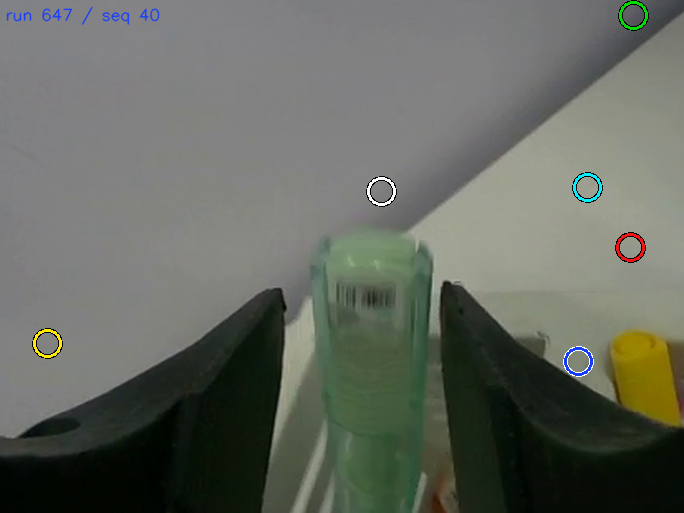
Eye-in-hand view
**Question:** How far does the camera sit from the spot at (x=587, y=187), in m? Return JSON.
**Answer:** {"answer_m": 0.353}

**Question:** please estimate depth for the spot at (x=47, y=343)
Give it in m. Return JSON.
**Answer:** {"answer_m": 0.379}

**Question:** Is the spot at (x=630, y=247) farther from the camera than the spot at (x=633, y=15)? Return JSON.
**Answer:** {"answer": false}

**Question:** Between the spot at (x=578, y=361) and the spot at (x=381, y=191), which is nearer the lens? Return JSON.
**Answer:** {"answer": "spot at (x=578, y=361)"}

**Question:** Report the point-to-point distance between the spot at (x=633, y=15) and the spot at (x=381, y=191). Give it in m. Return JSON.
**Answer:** {"answer_m": 0.205}

